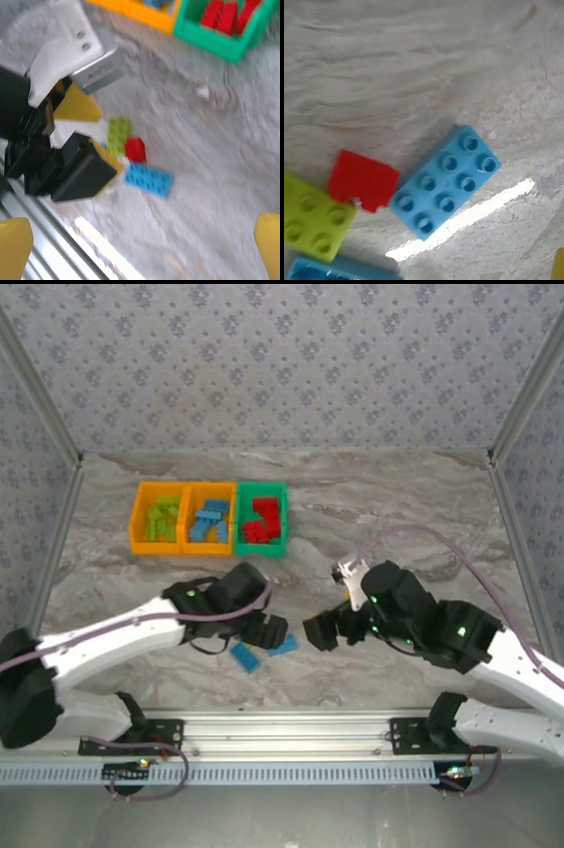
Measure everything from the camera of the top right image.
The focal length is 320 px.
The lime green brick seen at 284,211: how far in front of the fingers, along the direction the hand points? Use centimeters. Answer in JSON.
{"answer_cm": 5.9}
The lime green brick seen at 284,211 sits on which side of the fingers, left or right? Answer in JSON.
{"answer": "left"}
